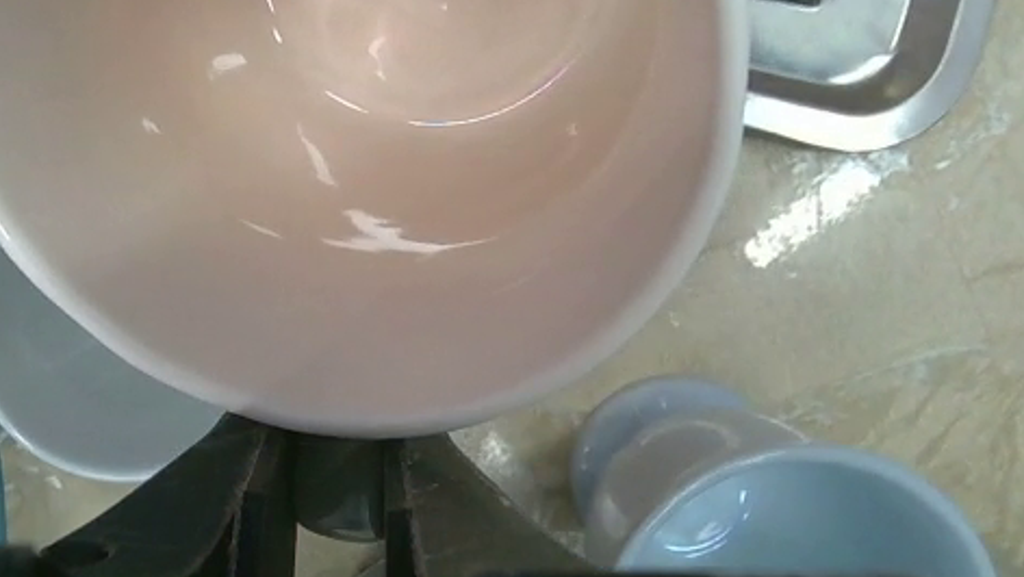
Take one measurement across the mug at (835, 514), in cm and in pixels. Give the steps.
Actual size: about 11.2 cm
Edges: (572, 456), (983, 547)
Size in pixels = sqrt((983 - 572)^2 + (547 - 456)^2) = 421 px
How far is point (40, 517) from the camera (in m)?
0.280
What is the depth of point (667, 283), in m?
0.095
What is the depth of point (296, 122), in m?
0.148
